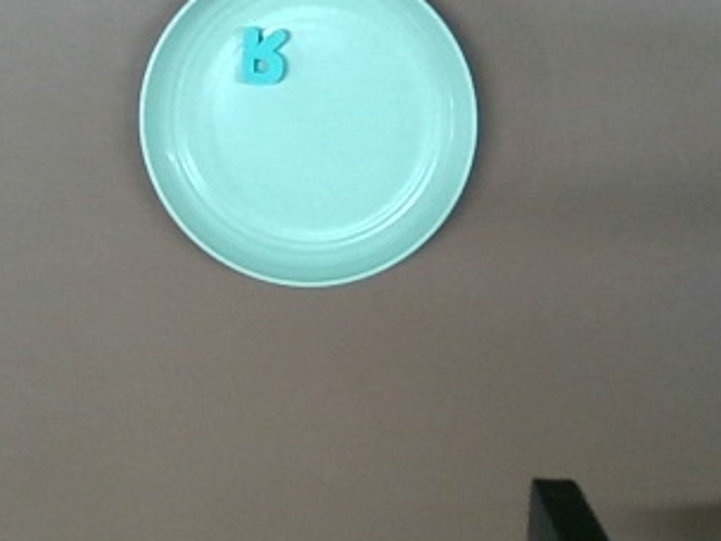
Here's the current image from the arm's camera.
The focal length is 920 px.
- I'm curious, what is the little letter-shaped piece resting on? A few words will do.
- On the mint green plate.
- Let me know the depth of the mint green plate near column 387, row 221. Report lengths in cm.
- 57.1cm
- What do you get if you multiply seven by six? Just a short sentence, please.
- Seven times six is forty-two.
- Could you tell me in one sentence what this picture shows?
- A round mint green plate with a blue letter R on it, seen upside down, sits on a plain brownish-grey surface, with a dark object poking in at the bottom edge.
- How far away from the viewer does the point at column 615, row 252 sit? Report lengths in cm.
- 59.2cm
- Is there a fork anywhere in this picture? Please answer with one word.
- No
